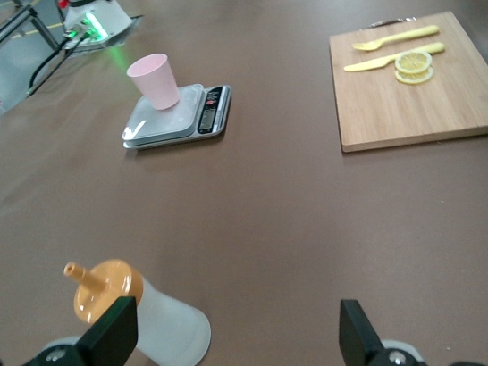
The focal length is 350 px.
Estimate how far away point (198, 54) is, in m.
0.866
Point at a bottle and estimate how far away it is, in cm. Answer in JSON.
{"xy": [173, 328], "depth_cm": 33.6}
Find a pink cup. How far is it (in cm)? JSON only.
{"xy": [149, 71], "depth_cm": 59.2}
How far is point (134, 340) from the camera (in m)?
0.149
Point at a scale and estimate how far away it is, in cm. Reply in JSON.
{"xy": [199, 116], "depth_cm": 64.6}
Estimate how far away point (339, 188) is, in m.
0.482
